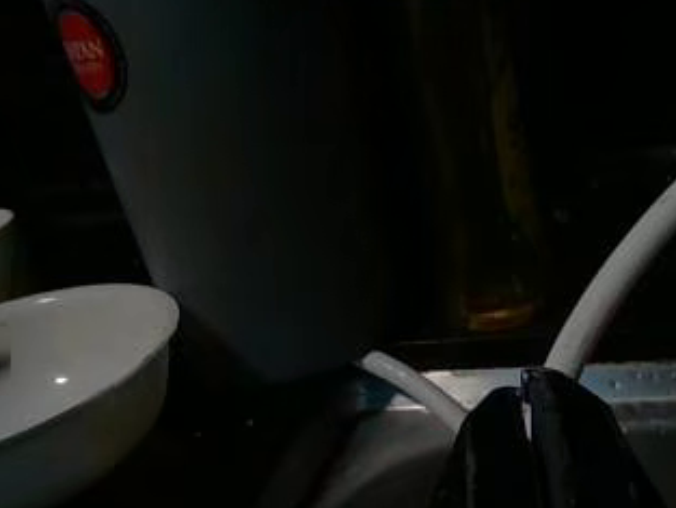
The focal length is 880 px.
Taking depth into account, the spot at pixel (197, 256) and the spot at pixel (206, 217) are 2.1 centimeters apart.
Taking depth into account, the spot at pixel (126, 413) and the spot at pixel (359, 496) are 11.0 centimeters apart.
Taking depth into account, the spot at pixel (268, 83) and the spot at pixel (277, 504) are 17.4 centimeters apart.
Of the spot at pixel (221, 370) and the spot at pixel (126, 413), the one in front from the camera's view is the spot at pixel (126, 413).
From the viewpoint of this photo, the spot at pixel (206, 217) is 38.6 centimeters away.
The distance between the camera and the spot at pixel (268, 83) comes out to 36.7 centimeters.
